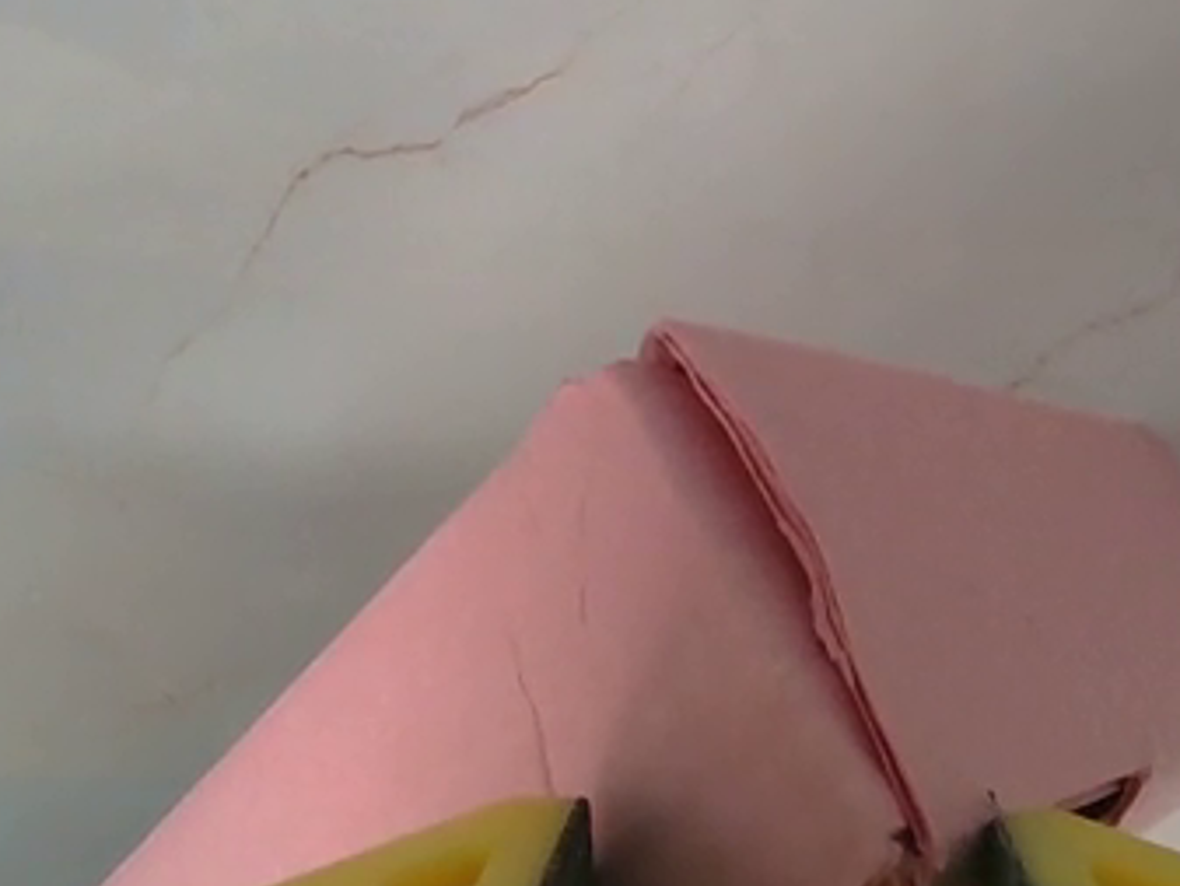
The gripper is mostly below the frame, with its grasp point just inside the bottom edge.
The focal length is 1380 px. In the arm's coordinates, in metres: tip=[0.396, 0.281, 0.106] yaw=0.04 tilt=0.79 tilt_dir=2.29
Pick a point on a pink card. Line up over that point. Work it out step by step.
Pink card: pixel (796, 604)
Spot straight below the gripper: (797, 877)
Gap right in the picture ≈ 0.004 m
Gap up in the picture ≈ 0.019 m
Picture right, in the arm's axes = (cos(yaw), sin(yaw)) = (cos(0.04), sin(0.04)) = (0.999, 0.040)
Picture up, in the arm's axes = (-sin(yaw), cos(yaw)) = (-0.040, 0.999)
Move = gap right × picture right + gap up × picture up = 0.004 × (0.999, 0.040) + 0.019 × (-0.040, 0.999) = (0.003, 0.019) m
Goal = tip + move = (0.396, 0.281) + (0.003, 0.019) = (0.399, 0.300) m
Length of the move = √(0.003² + 0.019²) = 0.019 m
Lined up before moving (within 0.02 m)? 0.019 < 0.02, so yes
